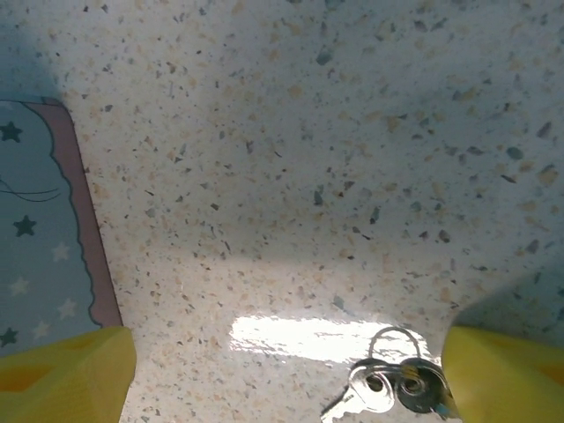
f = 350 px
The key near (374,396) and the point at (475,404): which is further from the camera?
key near (374,396)
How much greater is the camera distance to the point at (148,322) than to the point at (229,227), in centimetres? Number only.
2.4
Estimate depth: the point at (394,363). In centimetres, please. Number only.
10.0
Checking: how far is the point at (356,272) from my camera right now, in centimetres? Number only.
9.8
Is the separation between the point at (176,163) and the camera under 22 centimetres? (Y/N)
Y
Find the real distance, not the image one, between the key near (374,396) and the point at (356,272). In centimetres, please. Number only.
4.0
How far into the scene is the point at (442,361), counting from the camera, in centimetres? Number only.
9.4
